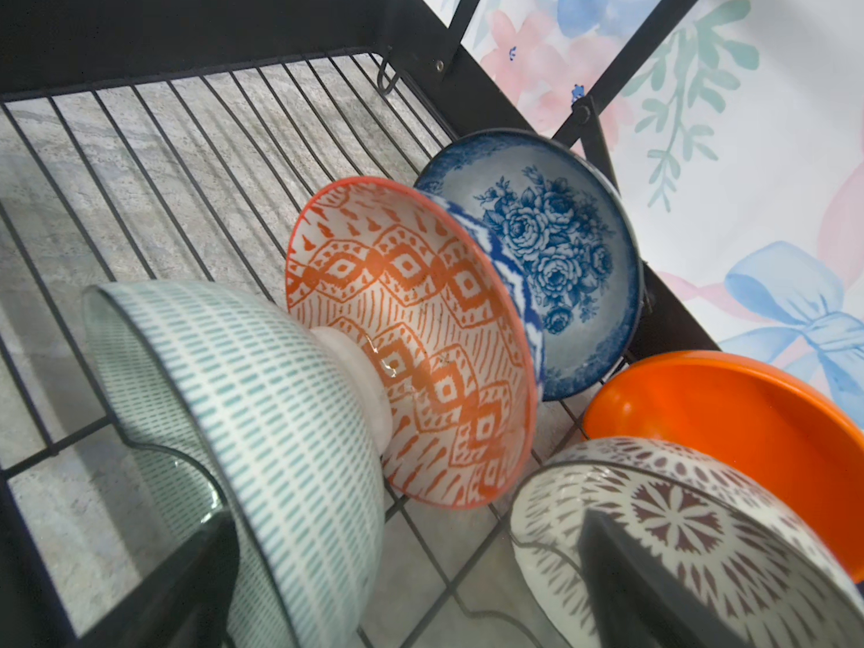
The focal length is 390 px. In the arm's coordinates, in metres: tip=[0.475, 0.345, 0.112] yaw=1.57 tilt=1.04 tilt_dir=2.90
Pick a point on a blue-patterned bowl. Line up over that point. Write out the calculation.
Blue-patterned bowl: at (535, 195)
Where the gripper would land: (398, 533)
Offset right in the image ~ 0.073 m
Offset up in the image ~ 0.141 m
Image right, in the arm's axes = (cos(yaw), sin(yaw)) = (cos(1.57), sin(1.57)) = (0.001, 1.000)
Image up, in the arm's axes = (-sin(yaw), cos(yaw)) = (-1.000, 0.001)
Move = offset right * image right + offset up * image up = 0.073 * (0.001, 1.000) + 0.141 * (-1.000, 0.001) = (-0.141, 0.073) m
Target = tip + move = (0.475, 0.345) + (-0.141, 0.073) = (0.334, 0.418) m
Distance to move = sqrt((-0.141)**2 + 0.073**2) = 0.159 m
Lined up before the move (within 0.02 m)? 0.159 >= 0.02, so no
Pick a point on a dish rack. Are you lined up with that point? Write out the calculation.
Dish rack: at (124, 117)
Where the gripper would land: (398, 533)
Offset right in the image ~ -0.134 m
Offset up in the image ~ 0.194 m
Image right, in the arm's axes = (cos(yaw), sin(yaw)) = (cos(1.57), sin(1.57)) = (0.001, 1.000)
Image up, in the arm's axes = (-sin(yaw), cos(yaw)) = (-1.000, 0.001)
Move = offset right * image right + offset up * image up = -0.134 * (0.001, 1.000) + 0.194 * (-1.000, 0.001) = (-0.194, -0.134) m
Target = tip + move = (0.475, 0.345) + (-0.194, -0.134) = (0.281, 0.211) m
Distance to move = sqrt((-0.194)**2 + (-0.134)**2) = 0.236 m
Lined up (within 0.02 m)? 0.236 >= 0.02, so no
